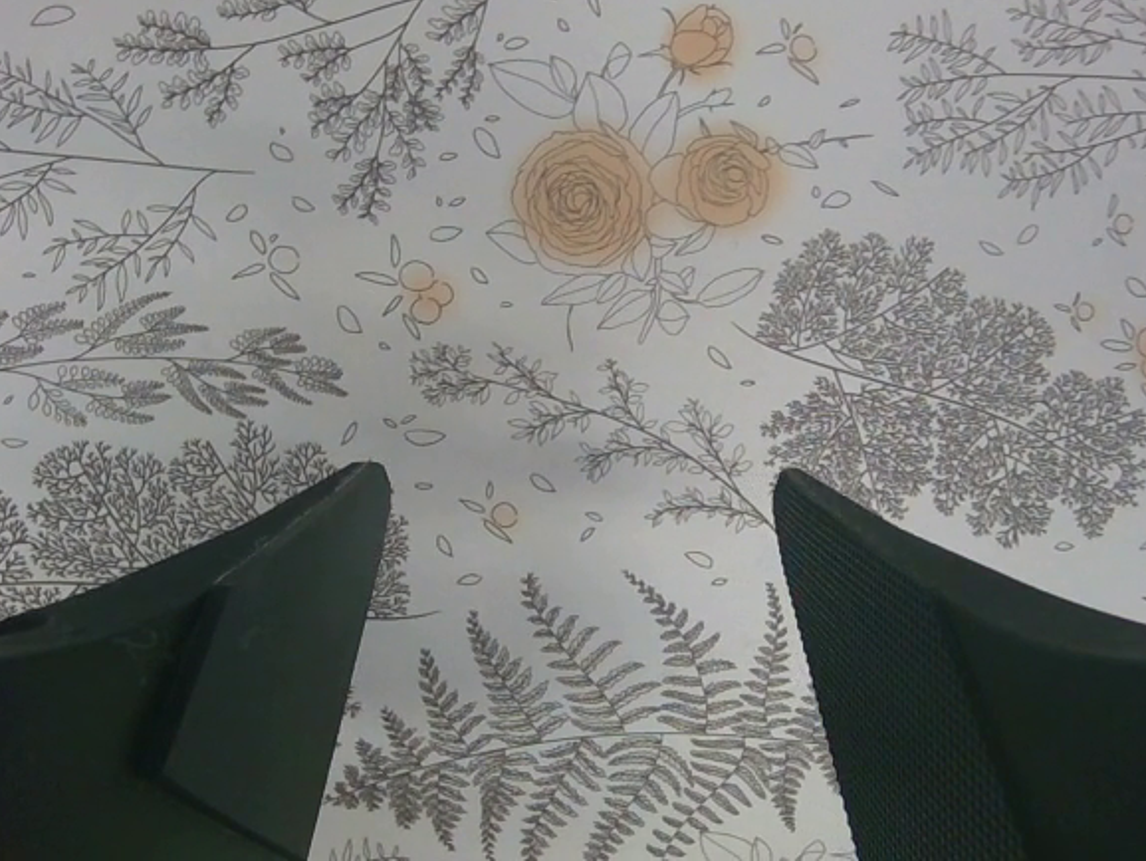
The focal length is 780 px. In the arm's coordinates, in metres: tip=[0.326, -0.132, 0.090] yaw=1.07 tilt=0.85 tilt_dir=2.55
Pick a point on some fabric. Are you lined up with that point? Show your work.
Fabric: pixel (593, 217)
Spot straight below the gripper: (550, 447)
Error right in the image ≈ 0.011 m
Error up in the image ≈ 0.065 m
Image right, in the arm's axes = (cos(yaw), sin(yaw)) = (cos(1.07), sin(1.07)) = (0.480, 0.877)
Image up, in the arm's axes = (-sin(yaw), cos(yaw)) = (-0.877, 0.480)
Move = error right * image right + error up * image up = 0.011 * (0.480, 0.877) + 0.065 * (-0.877, 0.480) = (-0.052, 0.041) m
Goal = tip + move = (0.326, -0.132) + (-0.052, 0.041) = (0.274, -0.091) m
Distance to move = sqrt((-0.052)^2 + 0.041^2) = 0.066 m
Lined up (within 0.02 m)? 0.066 >= 0.02, so no
